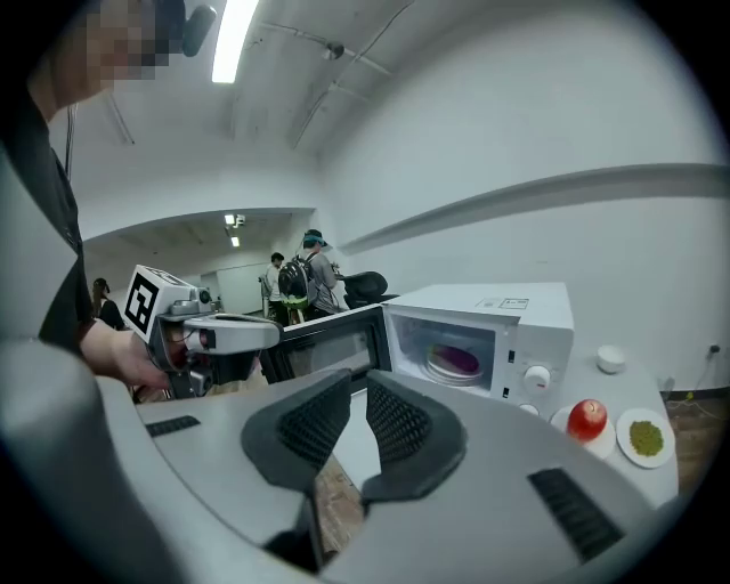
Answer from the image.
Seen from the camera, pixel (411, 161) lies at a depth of 127 cm.
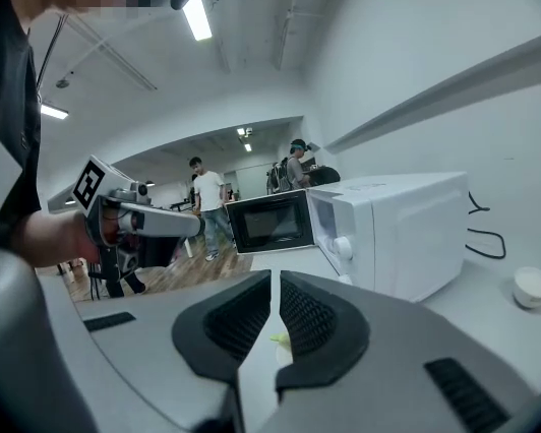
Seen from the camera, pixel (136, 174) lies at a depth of 375 cm.
